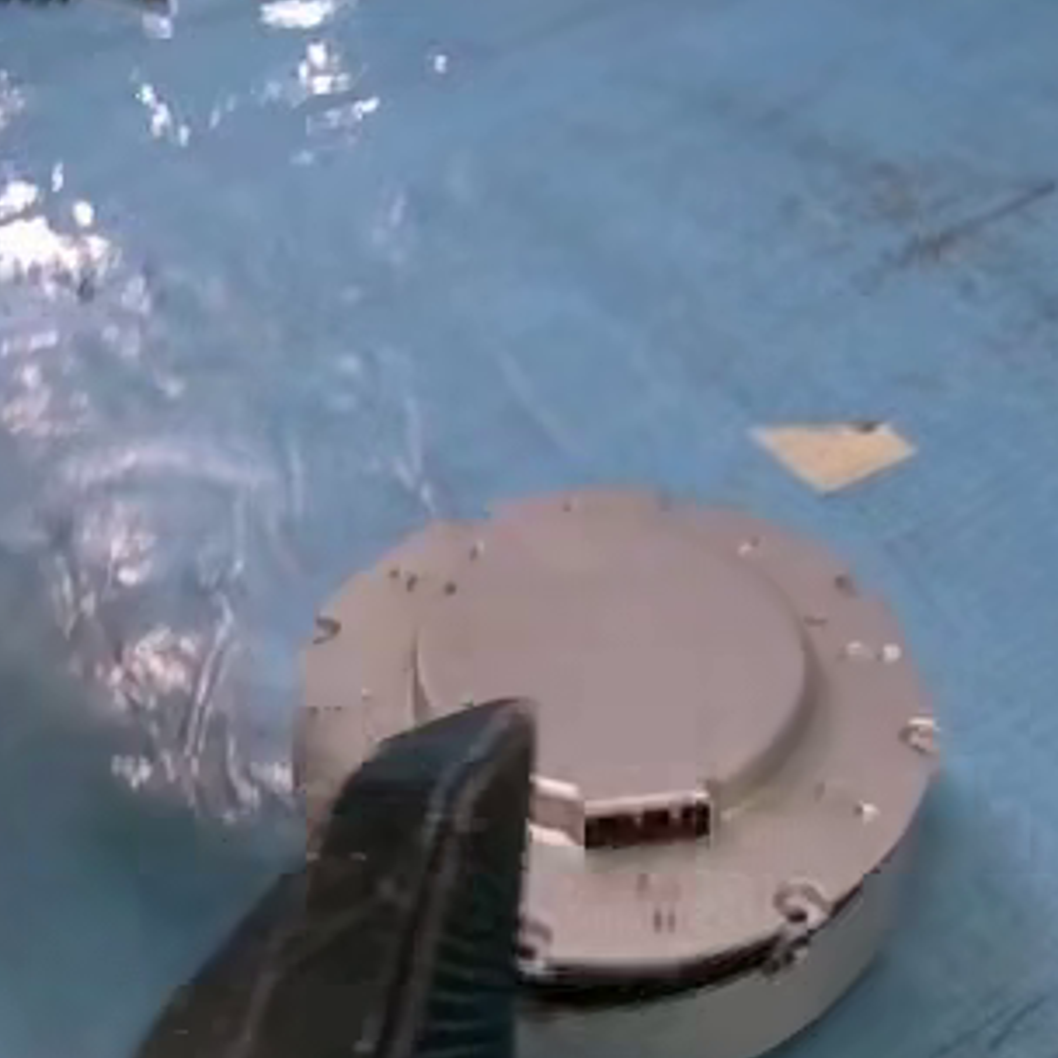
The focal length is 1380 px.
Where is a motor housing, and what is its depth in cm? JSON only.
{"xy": [617, 774], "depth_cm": 17.9}
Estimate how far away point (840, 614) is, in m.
0.20
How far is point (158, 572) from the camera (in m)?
0.29
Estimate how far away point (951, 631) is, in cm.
25.7
